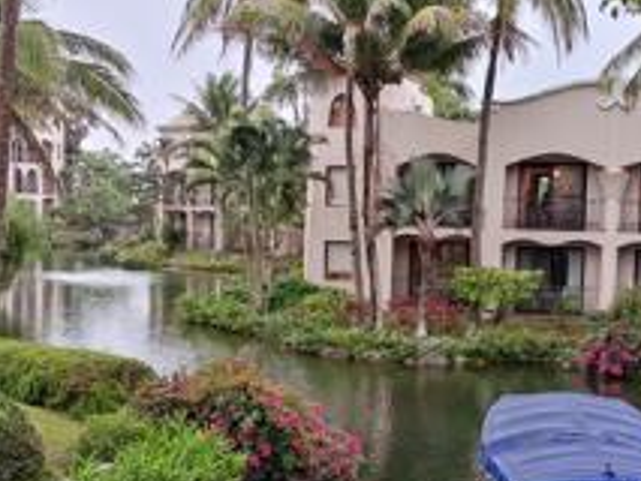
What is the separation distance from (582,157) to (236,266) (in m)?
30.4

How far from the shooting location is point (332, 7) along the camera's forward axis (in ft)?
109

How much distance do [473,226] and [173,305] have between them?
17021mm

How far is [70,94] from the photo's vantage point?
21.2 metres

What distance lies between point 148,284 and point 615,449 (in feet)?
168

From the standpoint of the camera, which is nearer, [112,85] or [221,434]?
[221,434]

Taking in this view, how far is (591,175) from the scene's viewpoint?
137 feet

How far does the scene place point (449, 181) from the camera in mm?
39176

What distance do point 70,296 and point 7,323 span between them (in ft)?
46.5

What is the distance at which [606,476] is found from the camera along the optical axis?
12209 millimetres

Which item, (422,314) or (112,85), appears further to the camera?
(422,314)

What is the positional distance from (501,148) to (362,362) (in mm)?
11711

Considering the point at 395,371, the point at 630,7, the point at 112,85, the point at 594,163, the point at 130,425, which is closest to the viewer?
the point at 630,7

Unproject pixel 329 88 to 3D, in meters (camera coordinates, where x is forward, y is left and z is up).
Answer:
(43.70, -0.34, 5.72)

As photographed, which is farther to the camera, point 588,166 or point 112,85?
point 588,166

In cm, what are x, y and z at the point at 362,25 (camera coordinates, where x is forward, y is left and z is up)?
(3261, -119, 604)

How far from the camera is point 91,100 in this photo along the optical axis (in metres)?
21.3

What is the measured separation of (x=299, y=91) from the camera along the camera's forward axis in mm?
47311

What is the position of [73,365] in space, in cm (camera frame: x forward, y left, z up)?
(2075, 449, -228)

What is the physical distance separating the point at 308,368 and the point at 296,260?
85.2ft

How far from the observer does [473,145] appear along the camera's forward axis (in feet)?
137

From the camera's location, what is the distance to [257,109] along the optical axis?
42.3 m

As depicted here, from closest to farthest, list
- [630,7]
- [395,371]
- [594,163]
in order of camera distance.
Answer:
[630,7]
[395,371]
[594,163]
